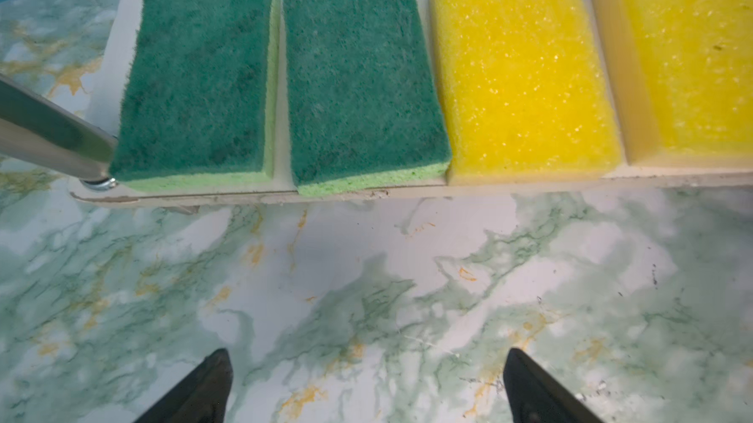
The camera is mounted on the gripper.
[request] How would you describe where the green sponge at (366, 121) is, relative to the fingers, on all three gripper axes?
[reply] In the end effector's own frame, reaching the green sponge at (366, 121) takes a move of 0.2 cm right, 6.0 cm up and 6.7 cm forward.
